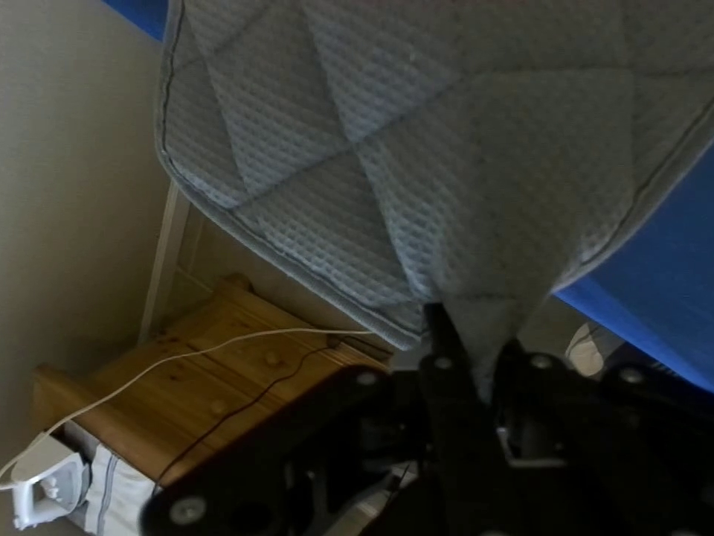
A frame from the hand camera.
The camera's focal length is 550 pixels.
farther from lens, the grey potholder near (407, 141) or the spot at pixel (414, 512)	grey potholder near (407, 141)
farther from lens, the spot at pixel (108, 147) or the spot at pixel (295, 257)	spot at pixel (108, 147)
farther from lens, the spot at pixel (552, 458) or the spot at pixel (209, 310)	spot at pixel (209, 310)
farther from lens, the spot at pixel (631, 303) or the spot at pixel (59, 304)	spot at pixel (59, 304)
spatial distance the spot at pixel (414, 512) to the grey potholder near (407, 141) (centimeters)	12
the spot at pixel (552, 458) distance from the spot at pixel (631, 303) (centimeters)	24
